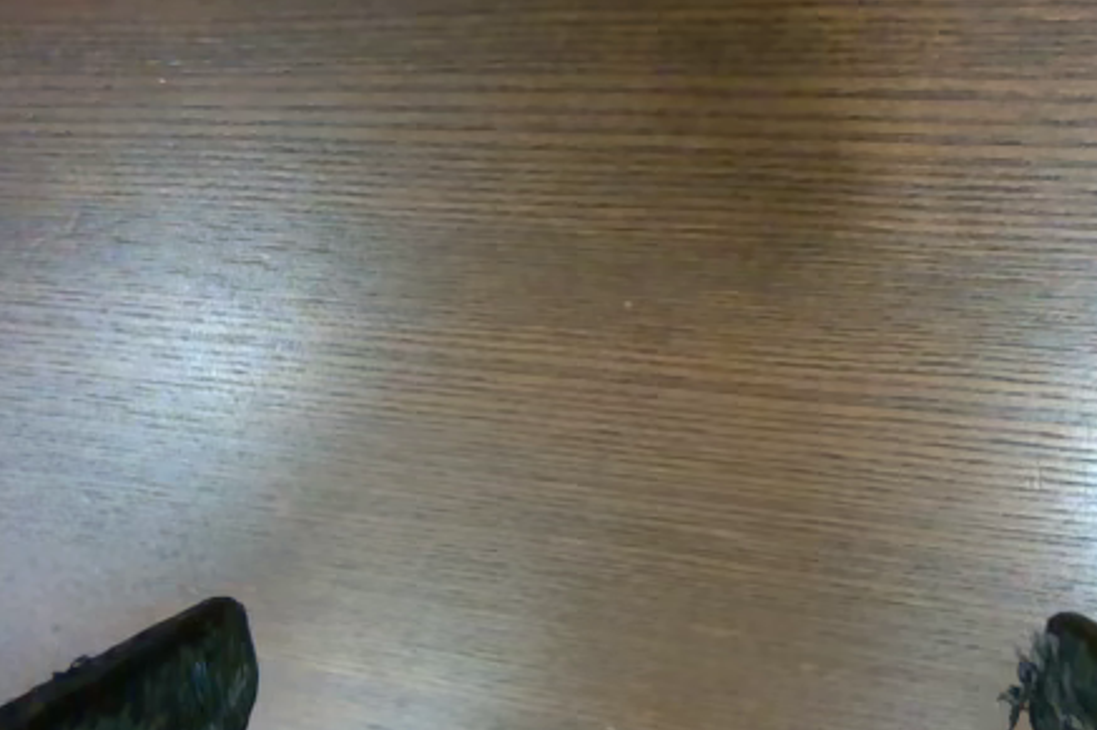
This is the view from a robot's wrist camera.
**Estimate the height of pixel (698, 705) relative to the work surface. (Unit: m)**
0.000 m.

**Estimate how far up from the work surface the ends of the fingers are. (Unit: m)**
0.064 m.

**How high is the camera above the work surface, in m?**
0.128 m.

